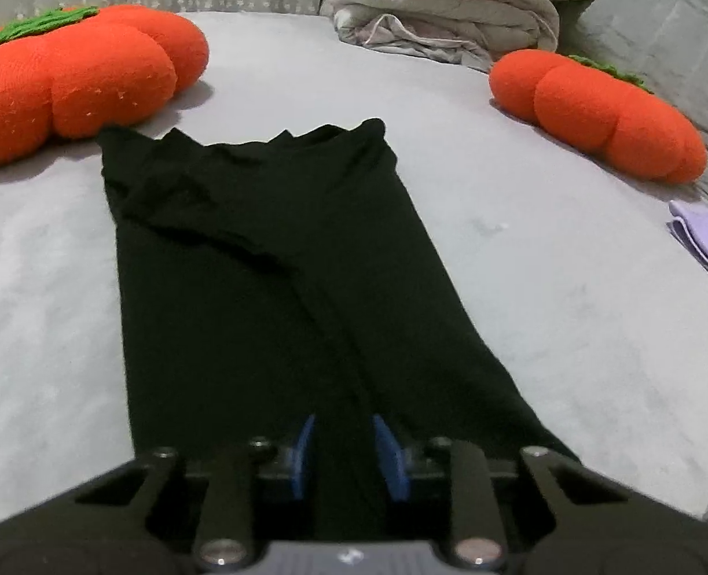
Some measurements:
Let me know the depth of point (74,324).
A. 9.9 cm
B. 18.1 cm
B
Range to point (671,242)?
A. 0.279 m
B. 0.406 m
B
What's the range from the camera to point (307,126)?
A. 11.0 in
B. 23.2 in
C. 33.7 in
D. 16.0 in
D
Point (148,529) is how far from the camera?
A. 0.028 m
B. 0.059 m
B
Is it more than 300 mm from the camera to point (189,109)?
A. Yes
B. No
A
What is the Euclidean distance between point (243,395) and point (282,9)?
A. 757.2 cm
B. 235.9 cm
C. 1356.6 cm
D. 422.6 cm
B
